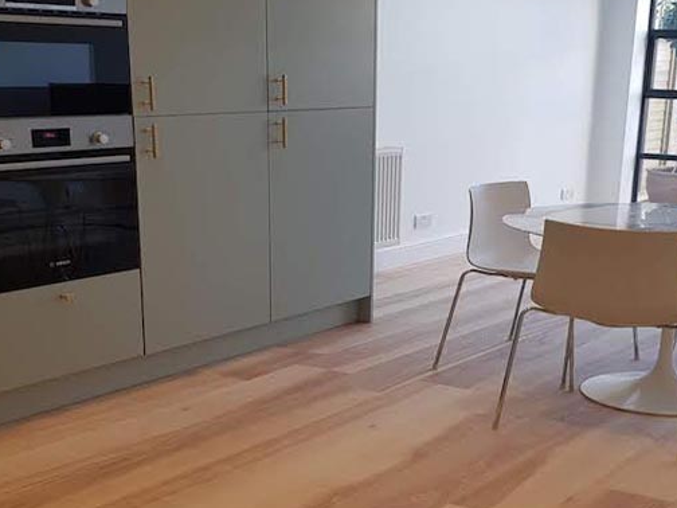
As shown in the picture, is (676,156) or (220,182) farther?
(676,156)

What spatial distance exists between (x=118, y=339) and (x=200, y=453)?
27.6 inches

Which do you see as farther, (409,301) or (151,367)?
(409,301)

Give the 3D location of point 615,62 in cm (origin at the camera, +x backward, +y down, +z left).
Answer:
(-804, -152, -221)

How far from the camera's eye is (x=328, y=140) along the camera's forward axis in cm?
450

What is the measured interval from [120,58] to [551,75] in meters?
4.50

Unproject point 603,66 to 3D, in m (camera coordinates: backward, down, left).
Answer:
(-8.08, -1.50, -2.12)

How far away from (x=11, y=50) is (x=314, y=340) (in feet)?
6.10

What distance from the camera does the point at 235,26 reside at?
13.1ft

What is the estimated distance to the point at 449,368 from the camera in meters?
4.19

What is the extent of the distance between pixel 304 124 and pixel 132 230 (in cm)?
94

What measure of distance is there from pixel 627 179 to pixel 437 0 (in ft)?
9.56

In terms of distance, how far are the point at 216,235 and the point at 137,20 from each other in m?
0.87

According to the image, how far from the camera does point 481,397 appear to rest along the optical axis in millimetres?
3837

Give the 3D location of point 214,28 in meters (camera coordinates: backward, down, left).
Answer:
(-3.93, -0.83, 0.45)

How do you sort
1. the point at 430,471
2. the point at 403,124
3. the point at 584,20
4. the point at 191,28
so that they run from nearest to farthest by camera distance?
the point at 430,471
the point at 191,28
the point at 403,124
the point at 584,20

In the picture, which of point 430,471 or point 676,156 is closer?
point 430,471

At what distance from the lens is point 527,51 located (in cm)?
712

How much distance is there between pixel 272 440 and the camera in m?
3.43

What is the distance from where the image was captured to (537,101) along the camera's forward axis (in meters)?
7.36

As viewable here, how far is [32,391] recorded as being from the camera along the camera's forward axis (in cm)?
366

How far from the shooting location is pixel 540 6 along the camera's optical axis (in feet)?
23.5

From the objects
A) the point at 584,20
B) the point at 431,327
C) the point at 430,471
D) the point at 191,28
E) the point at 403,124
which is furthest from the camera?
the point at 584,20
